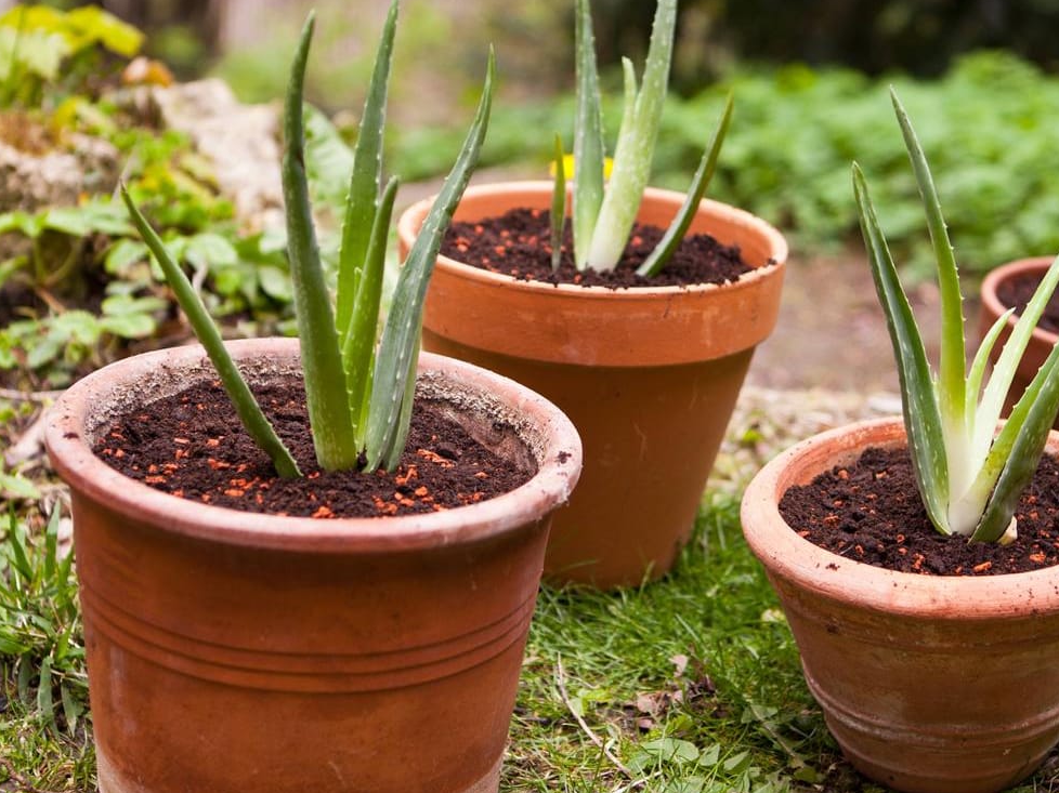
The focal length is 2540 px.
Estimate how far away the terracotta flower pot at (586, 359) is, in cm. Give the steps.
Edges: (545, 182), (545, 576)
True size ≈ 19.2 cm
Apparent size = 576 − 182 = 394 px
Distance = focal length × true size / apparent size = 2540 × 19.2 / 394 = 123.8 cm
